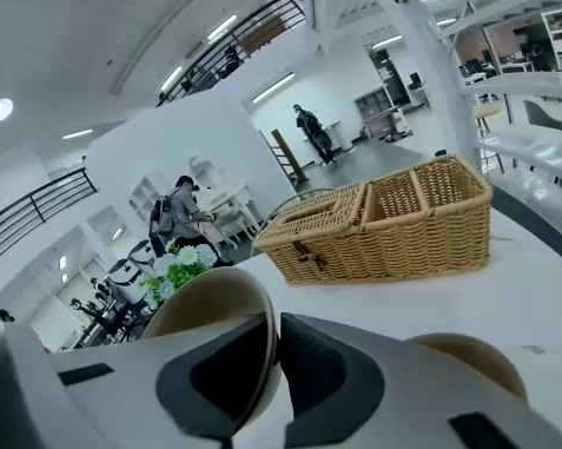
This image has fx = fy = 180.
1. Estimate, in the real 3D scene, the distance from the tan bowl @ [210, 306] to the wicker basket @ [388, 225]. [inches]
roughly 7.0 inches
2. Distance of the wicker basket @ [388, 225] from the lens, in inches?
Roughly 6.2 inches from the viewpoint.
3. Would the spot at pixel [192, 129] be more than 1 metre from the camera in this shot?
yes
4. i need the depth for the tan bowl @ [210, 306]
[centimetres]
Roughly 13.4 centimetres from the viewpoint.
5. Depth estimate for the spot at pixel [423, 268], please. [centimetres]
Depth: 16.4 centimetres.
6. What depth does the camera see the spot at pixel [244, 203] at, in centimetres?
Maybe 245.4 centimetres.
